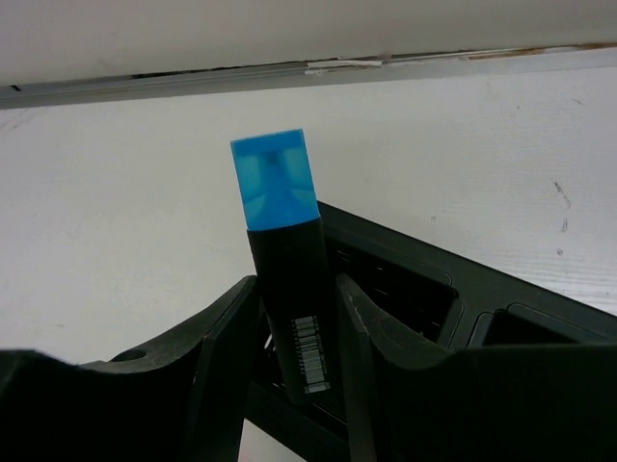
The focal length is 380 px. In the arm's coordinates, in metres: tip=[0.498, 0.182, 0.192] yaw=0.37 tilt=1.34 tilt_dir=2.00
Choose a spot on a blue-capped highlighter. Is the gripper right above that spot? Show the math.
Blue-capped highlighter: at (287, 250)
Where the gripper would land: (297, 282)
Offset right in the image ≈ 0.003 m
Offset up in the image ≈ 0.005 m
Image right, in the arm's axes = (cos(yaw), sin(yaw)) = (cos(0.37), sin(0.37)) = (0.932, 0.362)
Image up, in the arm's axes = (-sin(yaw), cos(yaw)) = (-0.362, 0.932)
Move = offset right × image right + offset up × image up = 0.003 × (0.932, 0.362) + 0.005 × (-0.362, 0.932) = (0.001, 0.006) m
Target = tip + move = (0.498, 0.182) + (0.001, 0.006) = (0.499, 0.188) m
Length of the move = √(0.001² + 0.006²) = 0.006 m
Lined up (within 0.02 m)? 0.006 < 0.02, so yes
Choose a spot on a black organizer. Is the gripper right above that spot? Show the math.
Black organizer: at (424, 279)
Where the gripper would land: (297, 282)
Offset right in the image ≈ 0.049 m
Offset up in the image ≈ 0.006 m
Image right, in the arm's axes = (cos(yaw), sin(yaw)) = (cos(0.37), sin(0.37)) = (0.932, 0.362)
Image up, in the arm's axes = (-sin(yaw), cos(yaw)) = (-0.362, 0.932)
Move = offset right × image right + offset up × image up = 0.049 × (0.932, 0.362) + 0.006 × (-0.362, 0.932) = (0.043, 0.023) m
Target = tip + move = (0.498, 0.182) + (0.043, 0.023) = (0.541, 0.205) m
Length of the move = √(0.043² + 0.023²) = 0.049 m
Lined up (within 0.02 m)? 0.049 ≥ 0.02, so no
